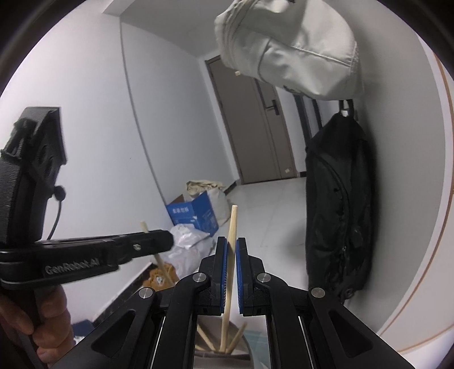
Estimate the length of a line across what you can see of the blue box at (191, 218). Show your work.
Real size ~ 35.2 cm
Endpoints: (174, 224), (213, 211)
Apparent size = sqrt((213 - 174)**2 + (224 - 211)**2) = 41 px
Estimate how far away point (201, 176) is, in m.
1.894
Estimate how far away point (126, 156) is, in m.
1.071
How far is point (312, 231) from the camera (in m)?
0.312
